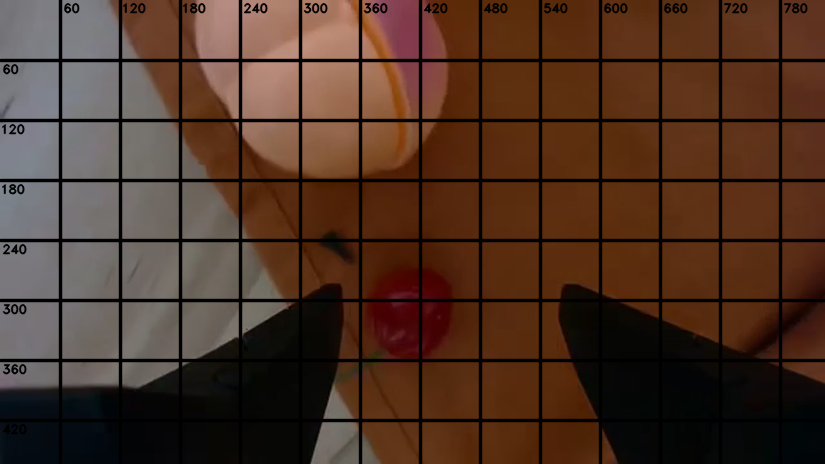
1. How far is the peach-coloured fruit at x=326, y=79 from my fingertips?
roughly 64 mm
